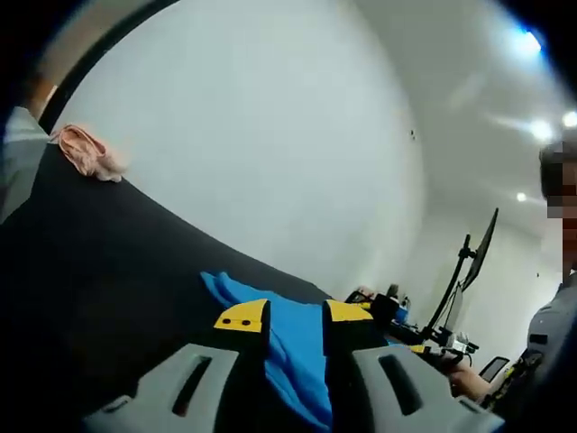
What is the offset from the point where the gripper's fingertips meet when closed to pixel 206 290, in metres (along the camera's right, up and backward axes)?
(-0.117, -0.052, -0.111)

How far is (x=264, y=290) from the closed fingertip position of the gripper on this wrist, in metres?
0.314

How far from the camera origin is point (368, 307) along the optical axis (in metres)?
0.704

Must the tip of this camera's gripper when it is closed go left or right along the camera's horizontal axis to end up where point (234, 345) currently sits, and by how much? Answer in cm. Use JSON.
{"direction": "left", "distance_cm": 2.1}

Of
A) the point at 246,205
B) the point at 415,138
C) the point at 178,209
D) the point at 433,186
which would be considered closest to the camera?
the point at 178,209

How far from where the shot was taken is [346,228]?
1.064 meters

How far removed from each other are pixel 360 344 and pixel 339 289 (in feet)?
4.215

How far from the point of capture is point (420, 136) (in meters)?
1.584

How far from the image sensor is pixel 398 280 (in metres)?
2.164

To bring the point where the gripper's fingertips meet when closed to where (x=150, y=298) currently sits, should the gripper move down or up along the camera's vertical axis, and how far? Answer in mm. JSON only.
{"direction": "down", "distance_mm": 27}

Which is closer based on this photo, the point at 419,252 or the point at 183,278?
the point at 183,278

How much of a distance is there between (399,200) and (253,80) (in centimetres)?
147.3

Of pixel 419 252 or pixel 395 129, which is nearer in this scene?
pixel 395 129

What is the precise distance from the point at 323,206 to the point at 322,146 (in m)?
0.278

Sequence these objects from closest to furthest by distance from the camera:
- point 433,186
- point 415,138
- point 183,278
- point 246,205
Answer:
point 183,278 → point 246,205 → point 415,138 → point 433,186

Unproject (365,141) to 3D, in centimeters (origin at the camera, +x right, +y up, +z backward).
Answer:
(42.4, 43.5, -97.7)

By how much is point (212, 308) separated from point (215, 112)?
0.552m

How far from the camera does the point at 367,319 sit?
7.8 centimetres

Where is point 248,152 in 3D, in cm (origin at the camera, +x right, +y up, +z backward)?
(-14.7, 21.7, -61.1)

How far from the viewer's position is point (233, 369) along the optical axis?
1.89 inches

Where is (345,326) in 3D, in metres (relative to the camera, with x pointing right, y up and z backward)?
(0.025, -0.050, -0.074)

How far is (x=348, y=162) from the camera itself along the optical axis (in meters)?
0.929

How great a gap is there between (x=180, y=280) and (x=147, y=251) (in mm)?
64

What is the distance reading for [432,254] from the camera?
2.003 meters

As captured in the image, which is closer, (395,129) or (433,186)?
(395,129)

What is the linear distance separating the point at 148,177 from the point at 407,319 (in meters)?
2.770

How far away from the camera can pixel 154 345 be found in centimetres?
8.6
